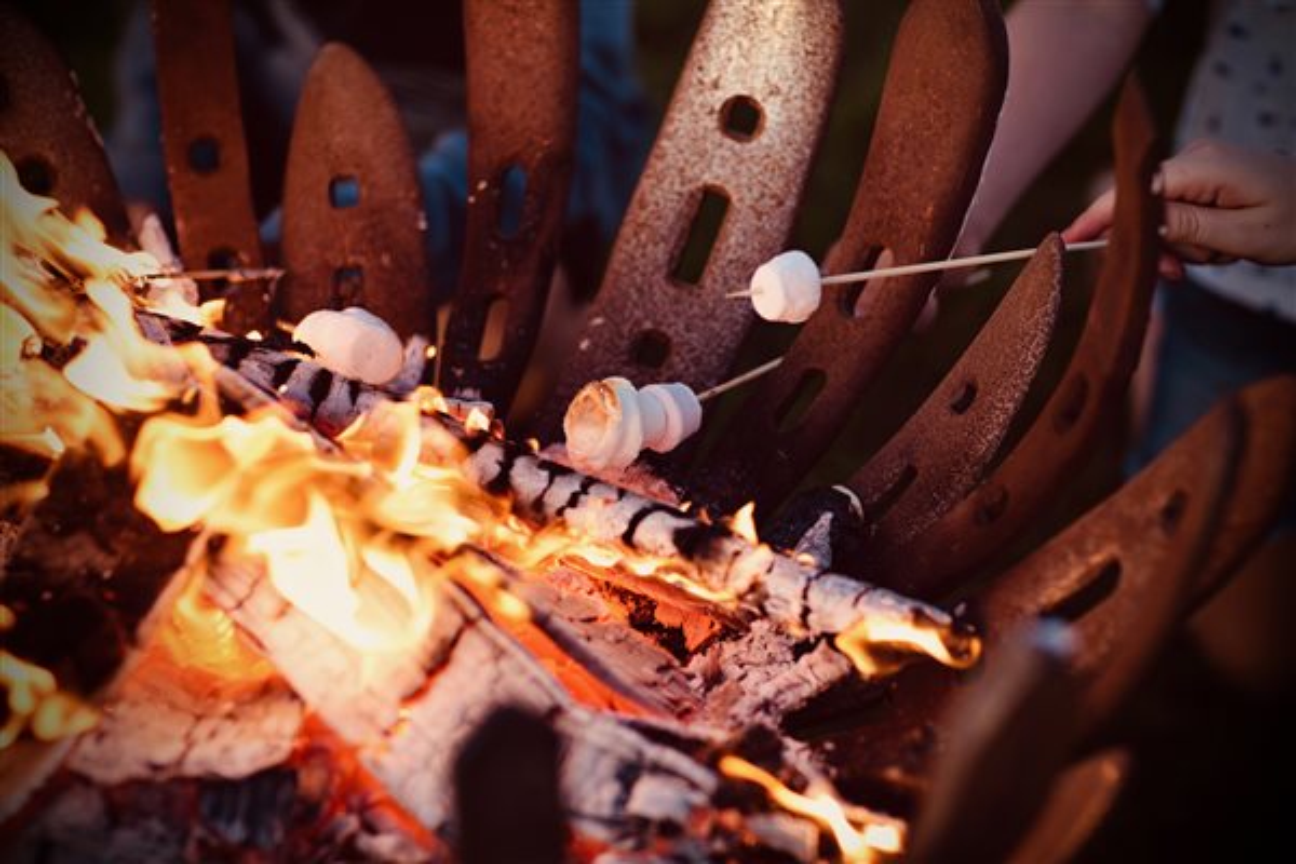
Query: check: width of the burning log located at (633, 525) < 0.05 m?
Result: Yes.
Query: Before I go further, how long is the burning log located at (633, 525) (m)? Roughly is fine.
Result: Roughly 0.34 m.
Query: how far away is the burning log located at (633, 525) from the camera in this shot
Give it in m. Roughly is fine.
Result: Roughly 0.65 m.
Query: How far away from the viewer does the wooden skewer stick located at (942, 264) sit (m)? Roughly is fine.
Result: Roughly 0.71 m.
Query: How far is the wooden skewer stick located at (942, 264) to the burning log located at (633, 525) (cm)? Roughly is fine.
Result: Roughly 18 cm.
